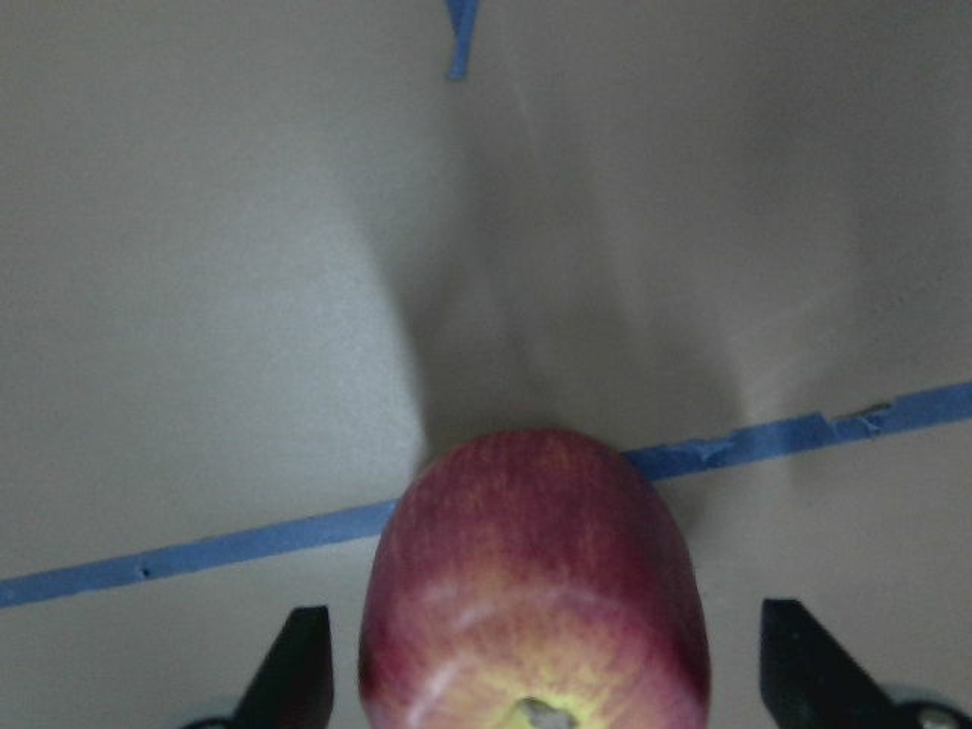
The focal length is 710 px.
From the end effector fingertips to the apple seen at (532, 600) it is 0.044 m.
